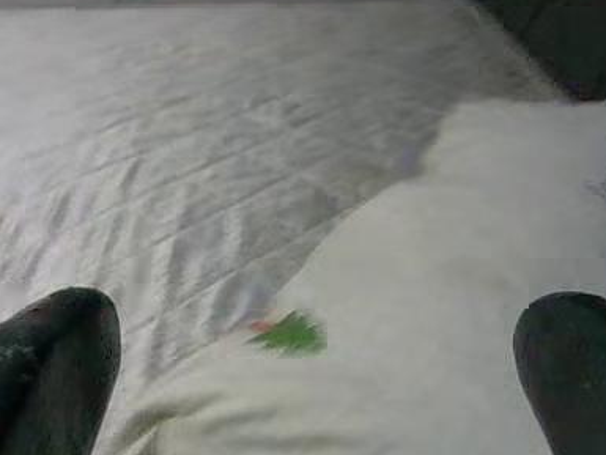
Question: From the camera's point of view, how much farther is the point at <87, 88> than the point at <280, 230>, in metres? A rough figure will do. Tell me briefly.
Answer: Roughly 0.31 m farther from the camera.

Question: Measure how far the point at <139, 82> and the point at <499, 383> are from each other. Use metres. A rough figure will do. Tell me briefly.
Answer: Estimated: 0.87 m.

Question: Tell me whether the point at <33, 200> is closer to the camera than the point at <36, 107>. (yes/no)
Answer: yes

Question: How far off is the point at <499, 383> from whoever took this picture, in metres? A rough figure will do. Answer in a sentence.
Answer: It's 0.34 m away.

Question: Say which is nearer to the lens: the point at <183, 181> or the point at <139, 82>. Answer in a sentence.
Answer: The point at <183, 181> is the nearer one.

